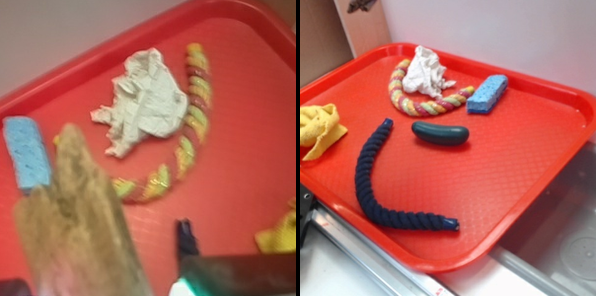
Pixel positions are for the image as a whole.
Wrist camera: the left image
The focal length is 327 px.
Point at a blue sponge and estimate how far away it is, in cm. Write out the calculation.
Location: (27, 153)
Edge pixels: (11, 156), (44, 147)
Size in pixels = √((44 − 11)² + (156 − 147)²) = 34 px
Actual size ≈ 2.9 cm
Distance from the camera = focal length × actual size / size in pixels = 327 × 2.9 / 34 = 27.9 cm
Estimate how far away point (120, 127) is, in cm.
27.5
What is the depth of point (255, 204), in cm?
26.3
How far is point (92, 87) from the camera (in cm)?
30.3
